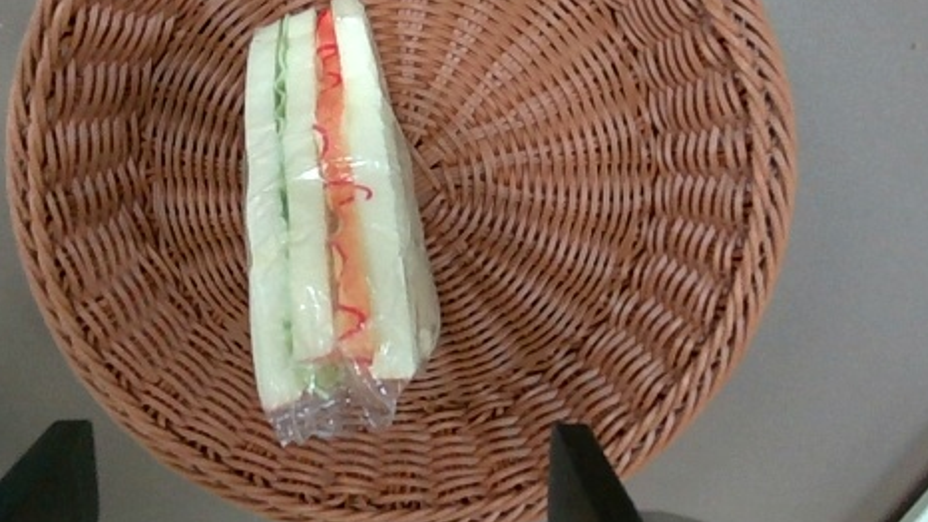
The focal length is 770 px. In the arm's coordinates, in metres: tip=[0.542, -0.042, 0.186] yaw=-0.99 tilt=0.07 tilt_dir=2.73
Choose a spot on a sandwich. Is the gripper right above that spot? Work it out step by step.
Sandwich: at (333, 218)
Going straight down, the gripper lands at: (356, 321)
Gap right in the image ≈ -0.009 m
Gap up in the image ≈ 0.026 m
Image right, in the arm's axes = (cos(yaw), sin(yaw)) = (cos(-0.99), sin(-0.99)) = (0.549, -0.836)
Image up, in the arm's axes = (-sin(yaw), cos(yaw)) = (0.836, 0.549)
Move = gap right · image right + gap up · image up = -0.009 · (0.549, -0.836) + 0.026 · (0.836, 0.549) = (0.017, 0.022) m
New position = tip + move = (0.542, -0.042) + (0.017, 0.022) = (0.559, -0.020) m
Length of the move = √(0.017² + 0.022²) = 0.028 m
Lined up (within 0.02 m)? 0.028 ≥ 0.02, so no
